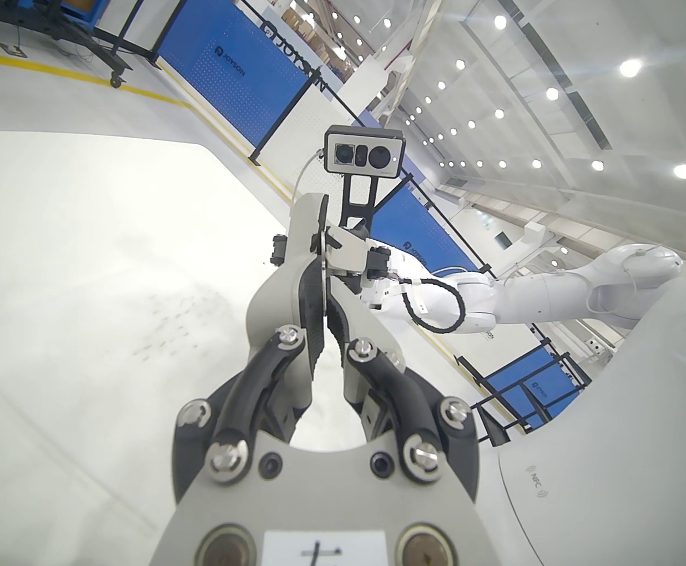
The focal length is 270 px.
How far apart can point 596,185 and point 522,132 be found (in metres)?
1.562

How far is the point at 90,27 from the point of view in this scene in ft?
6.055

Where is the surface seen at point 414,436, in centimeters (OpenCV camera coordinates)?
(1.7, 3.7, 6.4)

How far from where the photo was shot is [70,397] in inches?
7.06

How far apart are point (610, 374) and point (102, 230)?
0.666 m

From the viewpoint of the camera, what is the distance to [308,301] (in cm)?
10.8

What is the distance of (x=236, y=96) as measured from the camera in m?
2.812

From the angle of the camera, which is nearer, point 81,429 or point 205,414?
point 205,414

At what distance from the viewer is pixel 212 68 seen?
2694 mm

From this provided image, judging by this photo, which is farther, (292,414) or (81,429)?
(81,429)

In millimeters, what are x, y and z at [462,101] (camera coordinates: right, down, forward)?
(2432, -3690, 5277)

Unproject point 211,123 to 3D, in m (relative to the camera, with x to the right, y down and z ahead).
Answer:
(-1.510, -1.829, 2.910)

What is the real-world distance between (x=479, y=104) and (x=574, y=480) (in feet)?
21.105

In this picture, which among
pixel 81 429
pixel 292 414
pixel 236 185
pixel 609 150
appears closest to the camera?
pixel 292 414

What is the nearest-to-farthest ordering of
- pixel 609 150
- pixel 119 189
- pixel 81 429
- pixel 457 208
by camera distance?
pixel 81 429
pixel 119 189
pixel 609 150
pixel 457 208

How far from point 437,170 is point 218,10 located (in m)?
5.366

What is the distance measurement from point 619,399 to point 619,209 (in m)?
5.894

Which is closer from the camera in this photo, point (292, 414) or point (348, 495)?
point (348, 495)

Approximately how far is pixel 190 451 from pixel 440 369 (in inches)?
140.86

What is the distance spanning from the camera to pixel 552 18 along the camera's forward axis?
2.881 meters

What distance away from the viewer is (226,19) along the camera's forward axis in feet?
8.121

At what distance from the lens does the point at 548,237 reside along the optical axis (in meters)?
5.214

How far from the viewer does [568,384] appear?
2.851m
